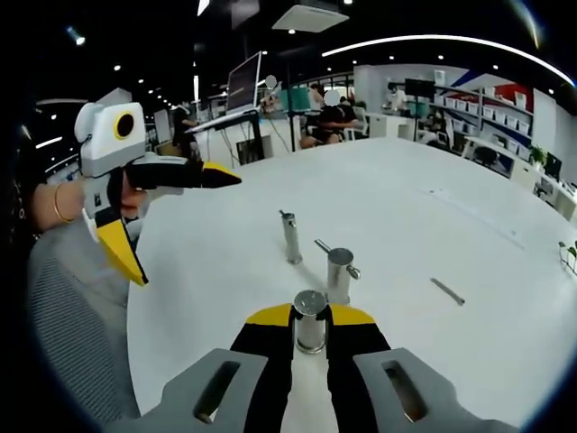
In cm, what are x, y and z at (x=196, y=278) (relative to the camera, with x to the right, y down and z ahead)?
(-13.0, 7.3, 20.7)

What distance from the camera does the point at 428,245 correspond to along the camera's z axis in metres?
0.220

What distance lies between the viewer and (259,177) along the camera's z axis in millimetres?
474

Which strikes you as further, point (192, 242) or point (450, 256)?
point (192, 242)

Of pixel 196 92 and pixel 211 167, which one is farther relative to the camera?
pixel 196 92

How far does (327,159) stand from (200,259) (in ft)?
1.519

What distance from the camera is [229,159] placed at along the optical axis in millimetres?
1916

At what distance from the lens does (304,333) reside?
116 mm

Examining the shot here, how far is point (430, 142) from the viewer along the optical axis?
3.160 meters

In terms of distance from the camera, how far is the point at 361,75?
13.091 feet

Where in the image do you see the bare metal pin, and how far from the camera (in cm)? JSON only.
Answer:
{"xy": [309, 336], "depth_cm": 11.8}

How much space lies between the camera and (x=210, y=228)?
0.972 ft

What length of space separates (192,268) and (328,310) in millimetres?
200

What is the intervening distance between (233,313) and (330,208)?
222mm

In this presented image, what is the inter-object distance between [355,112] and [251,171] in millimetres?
3510

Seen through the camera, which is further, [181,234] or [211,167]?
[181,234]

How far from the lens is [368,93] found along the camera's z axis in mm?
4082

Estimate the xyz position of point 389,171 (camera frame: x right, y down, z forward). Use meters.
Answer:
(0.231, -0.126, 0.451)
